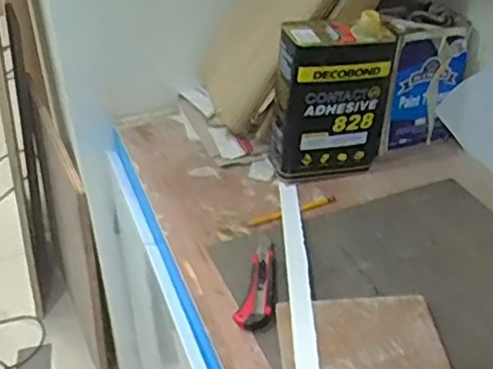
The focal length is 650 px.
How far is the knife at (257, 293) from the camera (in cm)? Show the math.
Edge pixels: (272, 242), (242, 329)
Actual span across the view ≈ 12.7 cm
Span in the image = √((272 - 242)² + (329 - 242)²) = 92 px
Distance = focal length × actual span / span in the image = 650 × 12.7 / 92 = 89.7 cm
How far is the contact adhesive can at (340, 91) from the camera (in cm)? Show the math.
Edge pixels: (332, 21), (332, 175)
Actual span across the view ≈ 25.7 cm
Span in the image = 175 - 21 = 154 px
Distance = focal length × actual span / span in the image = 650 × 25.7 / 154 = 108.5 cm
